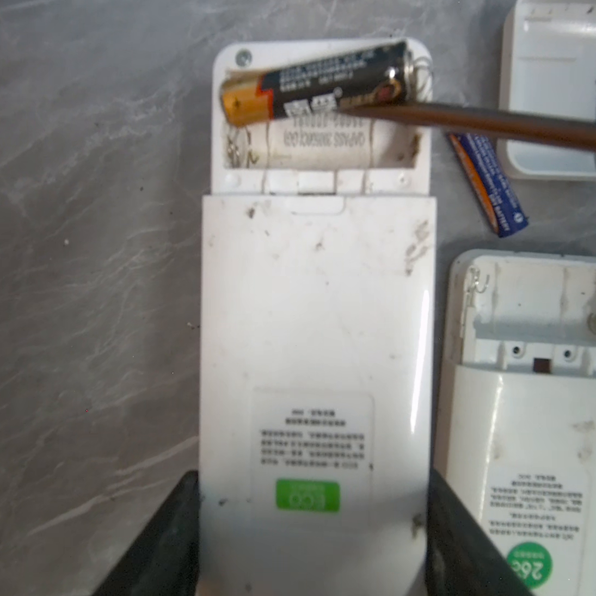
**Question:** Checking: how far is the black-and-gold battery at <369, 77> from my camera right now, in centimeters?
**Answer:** approximately 8.2 cm

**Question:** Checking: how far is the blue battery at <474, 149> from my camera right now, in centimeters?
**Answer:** approximately 11.9 cm

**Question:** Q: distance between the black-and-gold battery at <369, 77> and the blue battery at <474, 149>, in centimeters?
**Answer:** approximately 5.5 cm

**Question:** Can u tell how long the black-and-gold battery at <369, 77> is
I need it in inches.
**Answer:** approximately 1.8 in

